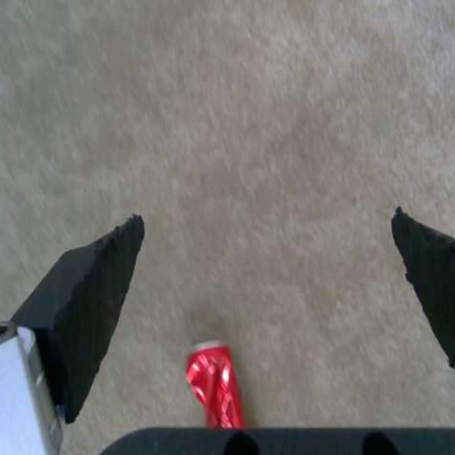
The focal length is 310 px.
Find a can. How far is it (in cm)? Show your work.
Position in the image: (215, 392)
Edge pixels: (192, 392), (237, 382)
Size in the image = sqrt((237 - 192)**2 + (392 - 382)**2) = 46 px
Physical size ~ 5.0 cm
Distance from the camera = focal length * physical size / size in the image = 310 * 5.0 / 46 = 33.7 cm
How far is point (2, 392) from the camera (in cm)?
5.8
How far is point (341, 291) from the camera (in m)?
0.418
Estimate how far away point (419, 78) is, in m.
0.454
